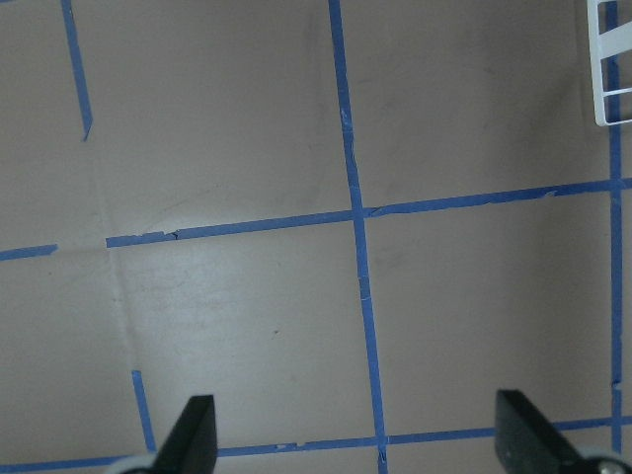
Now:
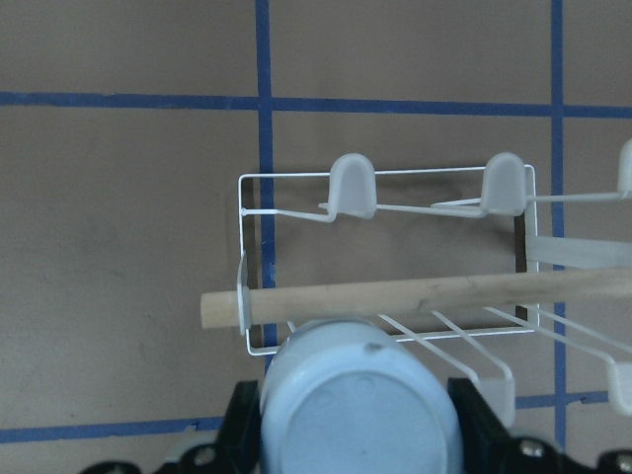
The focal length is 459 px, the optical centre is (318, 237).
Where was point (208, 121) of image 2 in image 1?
out of view
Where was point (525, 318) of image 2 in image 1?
out of view
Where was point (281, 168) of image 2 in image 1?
out of view
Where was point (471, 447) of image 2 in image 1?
on the gripper
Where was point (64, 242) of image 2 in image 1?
[444, 48]
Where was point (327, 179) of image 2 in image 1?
out of view
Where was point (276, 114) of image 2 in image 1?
out of view
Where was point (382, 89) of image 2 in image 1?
out of view
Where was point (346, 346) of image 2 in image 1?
out of view
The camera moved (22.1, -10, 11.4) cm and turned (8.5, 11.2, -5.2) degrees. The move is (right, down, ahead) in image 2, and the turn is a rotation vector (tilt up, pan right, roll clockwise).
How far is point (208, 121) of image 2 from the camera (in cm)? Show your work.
Match in image 1: out of view, so can't triangulate
Estimated depth ≈ 33.5 cm
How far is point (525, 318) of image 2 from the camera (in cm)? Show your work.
Match in image 1: out of view, so can't triangulate
Estimated depth ≈ 37.2 cm
